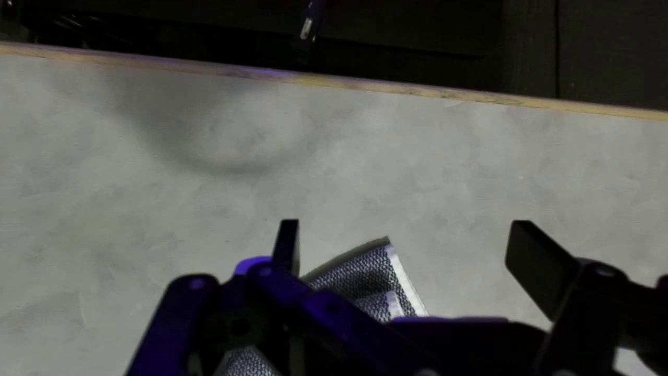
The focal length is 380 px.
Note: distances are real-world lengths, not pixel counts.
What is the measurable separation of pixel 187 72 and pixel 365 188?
18.8 centimetres

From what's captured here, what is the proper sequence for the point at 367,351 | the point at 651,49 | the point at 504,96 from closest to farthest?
the point at 367,351, the point at 504,96, the point at 651,49

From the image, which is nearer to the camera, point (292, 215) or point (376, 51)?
point (292, 215)

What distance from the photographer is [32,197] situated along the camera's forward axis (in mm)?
323

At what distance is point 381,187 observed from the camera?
1.193 ft

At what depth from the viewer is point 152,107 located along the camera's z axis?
333mm

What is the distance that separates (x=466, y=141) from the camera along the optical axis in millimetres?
373

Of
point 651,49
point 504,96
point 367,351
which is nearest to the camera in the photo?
point 367,351

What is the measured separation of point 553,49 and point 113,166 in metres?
1.227

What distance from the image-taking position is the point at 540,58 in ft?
3.706

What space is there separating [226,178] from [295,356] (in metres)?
0.266

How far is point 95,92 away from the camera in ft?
1.071

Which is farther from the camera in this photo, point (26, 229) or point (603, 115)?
point (603, 115)

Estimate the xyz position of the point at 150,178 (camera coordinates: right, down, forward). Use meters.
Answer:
(-0.160, -0.009, 0.335)

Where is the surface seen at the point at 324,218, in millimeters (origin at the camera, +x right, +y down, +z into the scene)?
(-9, 28, 357)

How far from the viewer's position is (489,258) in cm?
38.1

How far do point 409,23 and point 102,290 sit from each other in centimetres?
37.5

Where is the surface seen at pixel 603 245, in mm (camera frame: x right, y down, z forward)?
(280, 59, 398)

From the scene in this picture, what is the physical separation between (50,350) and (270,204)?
0.728 ft

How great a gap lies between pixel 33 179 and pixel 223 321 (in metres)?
0.310

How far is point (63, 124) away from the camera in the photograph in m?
0.324

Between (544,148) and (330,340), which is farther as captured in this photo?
(544,148)

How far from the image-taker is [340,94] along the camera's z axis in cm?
35.4
